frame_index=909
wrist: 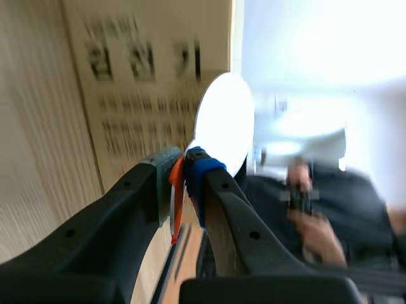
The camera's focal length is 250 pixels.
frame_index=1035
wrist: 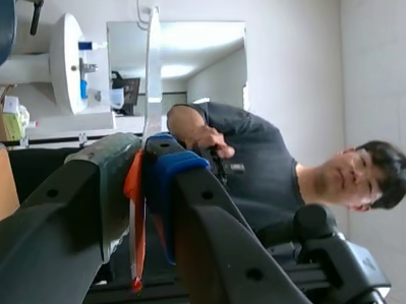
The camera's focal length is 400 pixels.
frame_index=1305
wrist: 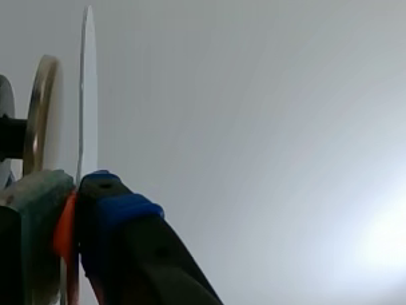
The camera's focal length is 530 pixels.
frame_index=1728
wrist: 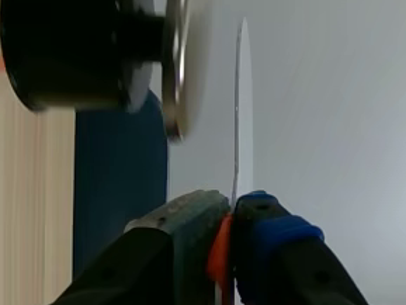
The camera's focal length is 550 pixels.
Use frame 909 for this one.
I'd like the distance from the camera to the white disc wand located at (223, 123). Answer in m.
Depth: 0.151 meters.
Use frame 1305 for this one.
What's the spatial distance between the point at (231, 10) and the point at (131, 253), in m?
Straight line: 1.059 meters.
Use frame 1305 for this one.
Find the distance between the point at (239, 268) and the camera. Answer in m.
It's 1.939 meters away.
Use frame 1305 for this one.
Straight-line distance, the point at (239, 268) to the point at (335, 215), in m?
Best guess: 0.428 meters.
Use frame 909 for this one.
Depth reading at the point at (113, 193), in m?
Approximately 0.076 meters.
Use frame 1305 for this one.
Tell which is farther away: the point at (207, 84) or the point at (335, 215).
The point at (335, 215), it's more distant.
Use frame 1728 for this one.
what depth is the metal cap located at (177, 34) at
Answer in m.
It's about 0.110 meters away.
